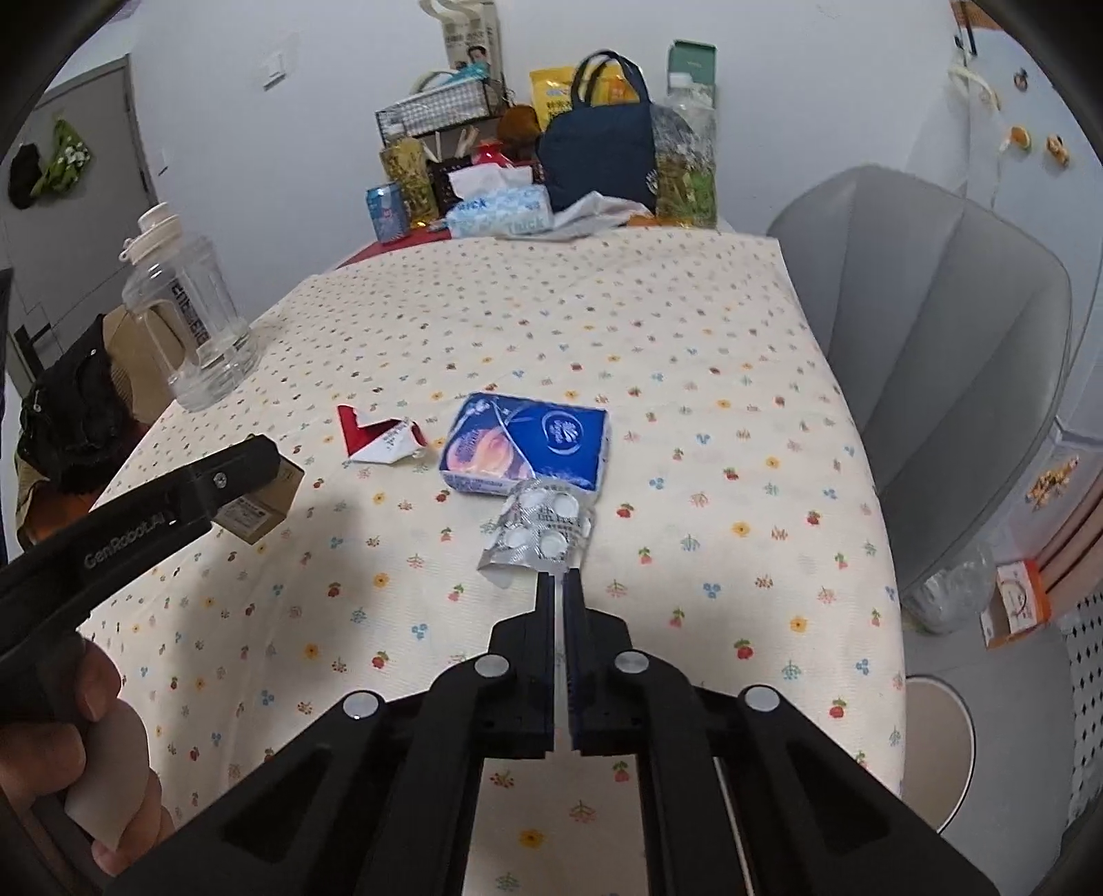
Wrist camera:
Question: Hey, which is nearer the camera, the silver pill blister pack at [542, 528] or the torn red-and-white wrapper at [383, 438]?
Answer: the silver pill blister pack

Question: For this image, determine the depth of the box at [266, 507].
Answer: 0.144 m

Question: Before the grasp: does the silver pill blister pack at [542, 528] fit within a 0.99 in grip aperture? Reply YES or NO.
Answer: NO

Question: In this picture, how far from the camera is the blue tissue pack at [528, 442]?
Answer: 0.196 m

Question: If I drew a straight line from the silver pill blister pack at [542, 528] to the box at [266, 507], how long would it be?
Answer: 0.113 m

